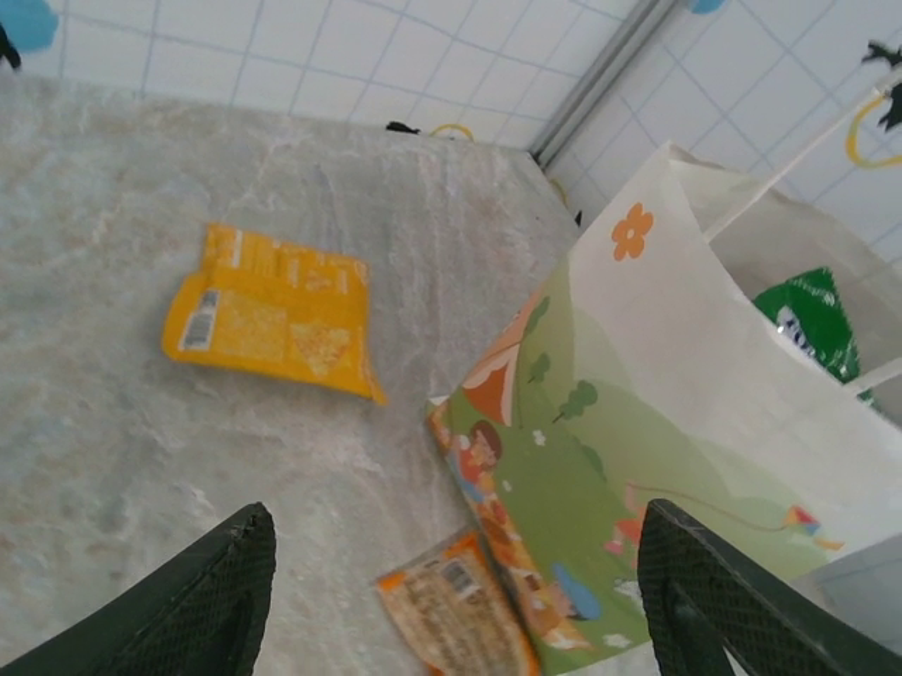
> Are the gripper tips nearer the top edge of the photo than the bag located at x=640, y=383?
No.
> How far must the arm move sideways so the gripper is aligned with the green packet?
17.9 centimetres right to line up with the green packet.
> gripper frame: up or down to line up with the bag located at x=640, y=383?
In the gripper frame, pointing straight at the bag located at x=640, y=383 requires the gripper to move down.
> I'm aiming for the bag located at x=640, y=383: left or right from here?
Confirmed: right.
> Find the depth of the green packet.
About 27.9 centimetres from the camera.
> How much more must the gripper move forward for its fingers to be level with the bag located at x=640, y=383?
Close to 12.6 centimetres.
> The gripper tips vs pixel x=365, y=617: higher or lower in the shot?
In the shot, the gripper tips appear higher than pixel x=365, y=617.
